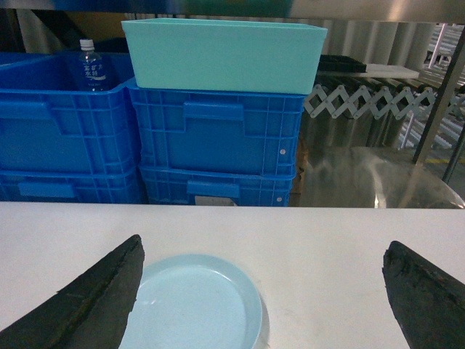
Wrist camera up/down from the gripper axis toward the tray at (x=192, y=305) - down
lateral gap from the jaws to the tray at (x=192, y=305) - 0.066 m left
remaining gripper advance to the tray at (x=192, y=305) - 0.163 m
